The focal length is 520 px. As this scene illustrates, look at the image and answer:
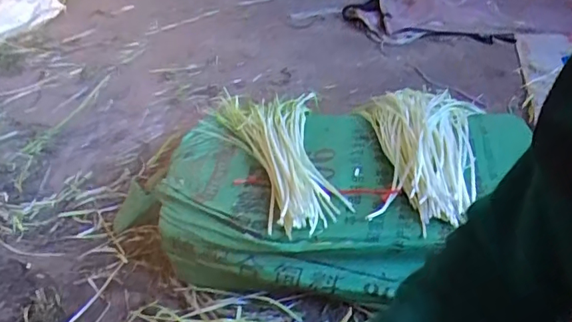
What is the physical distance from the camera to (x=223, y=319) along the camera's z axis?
82.5 centimetres

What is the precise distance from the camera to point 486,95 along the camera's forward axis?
4.536ft

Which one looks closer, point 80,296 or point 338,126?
point 80,296

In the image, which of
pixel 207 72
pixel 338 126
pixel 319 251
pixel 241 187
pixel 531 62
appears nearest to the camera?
pixel 319 251

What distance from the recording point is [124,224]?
1.016 m

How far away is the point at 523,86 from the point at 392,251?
0.849 m

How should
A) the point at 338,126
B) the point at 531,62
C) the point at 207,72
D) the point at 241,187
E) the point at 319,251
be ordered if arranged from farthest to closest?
the point at 207,72, the point at 531,62, the point at 338,126, the point at 241,187, the point at 319,251

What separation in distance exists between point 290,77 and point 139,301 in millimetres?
915

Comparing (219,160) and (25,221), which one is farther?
(25,221)

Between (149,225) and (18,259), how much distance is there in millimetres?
244

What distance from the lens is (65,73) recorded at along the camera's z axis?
146.8 cm

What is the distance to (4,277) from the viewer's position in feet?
3.073

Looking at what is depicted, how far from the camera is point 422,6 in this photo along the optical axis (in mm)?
1789

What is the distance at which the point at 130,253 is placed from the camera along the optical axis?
3.163 ft

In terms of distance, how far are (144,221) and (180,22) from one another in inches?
43.21

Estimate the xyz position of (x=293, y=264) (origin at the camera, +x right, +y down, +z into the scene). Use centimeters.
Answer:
(1.2, 15.8, 79.5)

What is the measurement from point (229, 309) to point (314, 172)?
0.265 metres

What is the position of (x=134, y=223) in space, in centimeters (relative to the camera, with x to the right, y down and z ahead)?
(-29.5, 12.2, 101.3)

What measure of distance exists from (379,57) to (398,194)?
92.0cm

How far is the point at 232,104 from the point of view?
3.777ft

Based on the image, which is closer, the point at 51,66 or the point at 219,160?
the point at 219,160

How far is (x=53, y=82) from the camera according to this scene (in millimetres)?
1435

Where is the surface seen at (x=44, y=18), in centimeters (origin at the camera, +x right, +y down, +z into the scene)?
(-76.2, -45.1, 164.9)
